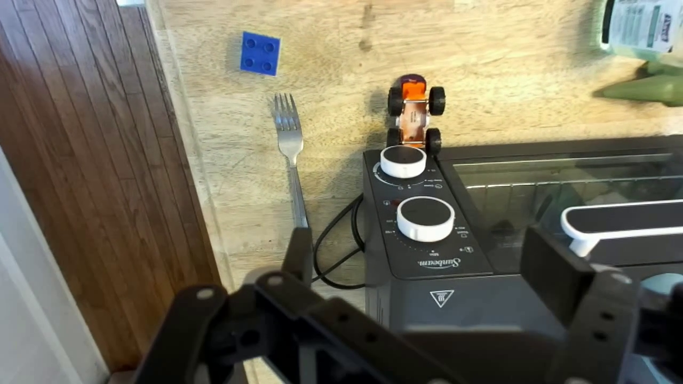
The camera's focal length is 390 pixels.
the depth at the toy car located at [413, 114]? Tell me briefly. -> Approximately 0.397 m.
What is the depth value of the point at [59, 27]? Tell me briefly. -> Roughly 1.207 m.
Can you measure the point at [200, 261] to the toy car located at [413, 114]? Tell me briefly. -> Approximately 1.408 m.
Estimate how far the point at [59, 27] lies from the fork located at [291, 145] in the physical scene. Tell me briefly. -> About 1.223 m, straight-line.
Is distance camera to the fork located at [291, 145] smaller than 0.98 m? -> Yes.
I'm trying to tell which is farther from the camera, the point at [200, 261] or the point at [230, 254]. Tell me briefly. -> the point at [200, 261]
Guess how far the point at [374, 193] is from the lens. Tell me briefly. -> Its depth is about 0.347 m.
